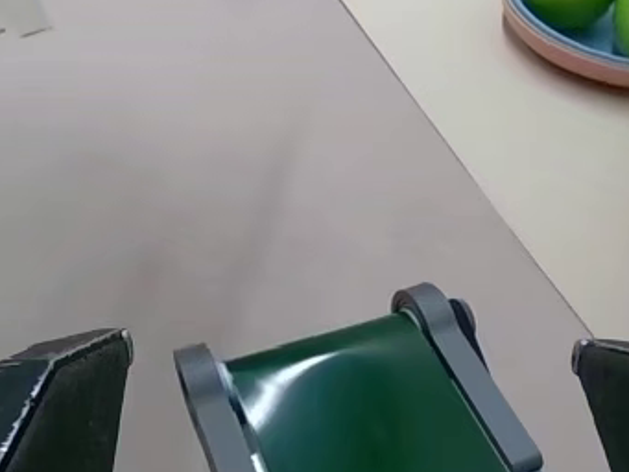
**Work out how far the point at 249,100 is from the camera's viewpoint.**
Roughly 47.7 cm from the viewpoint.

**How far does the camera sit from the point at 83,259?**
Approximately 37.5 cm.

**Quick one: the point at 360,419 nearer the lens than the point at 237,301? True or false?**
True.

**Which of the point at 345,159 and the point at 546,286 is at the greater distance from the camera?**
The point at 345,159, it's more distant.

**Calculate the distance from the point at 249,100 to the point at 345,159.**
Close to 8.1 cm.

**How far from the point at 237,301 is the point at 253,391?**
Approximately 11.2 cm.

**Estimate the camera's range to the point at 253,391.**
25.1 cm or so.

